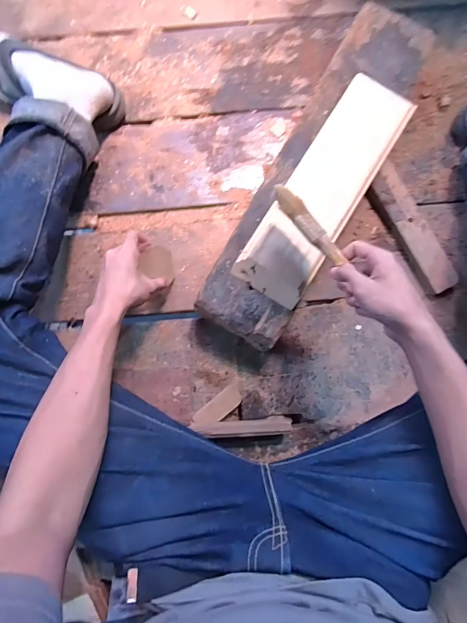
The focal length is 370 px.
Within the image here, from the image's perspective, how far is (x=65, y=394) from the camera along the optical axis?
378mm

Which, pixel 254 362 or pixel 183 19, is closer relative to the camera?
pixel 254 362

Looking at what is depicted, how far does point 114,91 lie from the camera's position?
623mm

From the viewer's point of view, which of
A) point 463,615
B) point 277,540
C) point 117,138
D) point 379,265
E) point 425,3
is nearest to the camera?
point 277,540

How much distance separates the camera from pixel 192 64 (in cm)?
69.0

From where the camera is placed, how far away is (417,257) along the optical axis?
0.64 metres

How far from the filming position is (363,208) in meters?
0.66

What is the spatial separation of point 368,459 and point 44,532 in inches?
13.10

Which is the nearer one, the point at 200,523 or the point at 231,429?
the point at 200,523

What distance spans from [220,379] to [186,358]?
67mm

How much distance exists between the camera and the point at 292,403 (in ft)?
2.03

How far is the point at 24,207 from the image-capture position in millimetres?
491

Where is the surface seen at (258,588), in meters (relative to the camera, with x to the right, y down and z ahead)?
(0.022, 0.250, 0.341)

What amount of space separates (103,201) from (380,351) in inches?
21.21

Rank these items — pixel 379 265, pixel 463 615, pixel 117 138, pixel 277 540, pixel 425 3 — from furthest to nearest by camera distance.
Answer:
pixel 425 3 > pixel 117 138 > pixel 463 615 > pixel 379 265 > pixel 277 540

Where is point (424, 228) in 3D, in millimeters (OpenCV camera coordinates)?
(328, -142, 648)

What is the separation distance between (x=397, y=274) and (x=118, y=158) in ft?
1.67

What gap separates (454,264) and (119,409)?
0.60m

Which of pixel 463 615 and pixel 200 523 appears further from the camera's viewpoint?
pixel 463 615

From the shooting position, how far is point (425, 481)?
16.05 inches

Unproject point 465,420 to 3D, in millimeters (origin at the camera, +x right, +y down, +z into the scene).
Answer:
(225, 106, 370)

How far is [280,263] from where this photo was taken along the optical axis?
523 millimetres

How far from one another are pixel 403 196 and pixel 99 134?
1.768 ft
